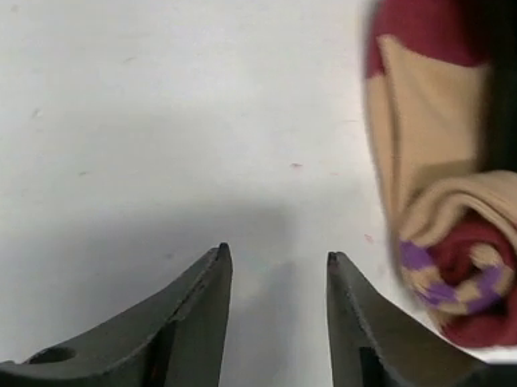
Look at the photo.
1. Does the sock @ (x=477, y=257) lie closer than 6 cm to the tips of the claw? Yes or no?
No.
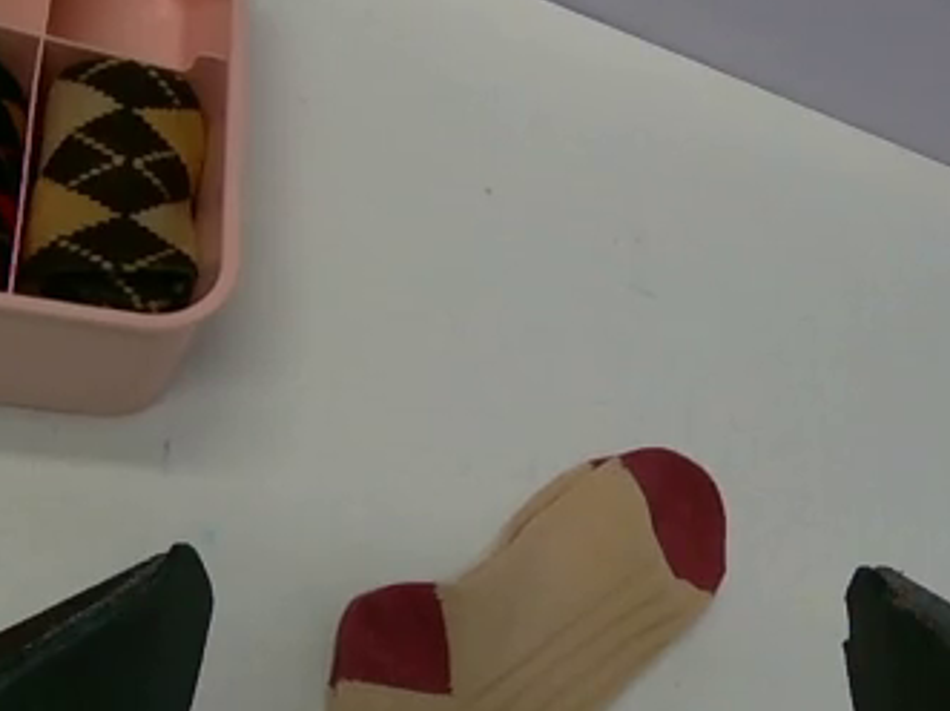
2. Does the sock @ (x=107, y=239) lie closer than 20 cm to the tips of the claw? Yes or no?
No.
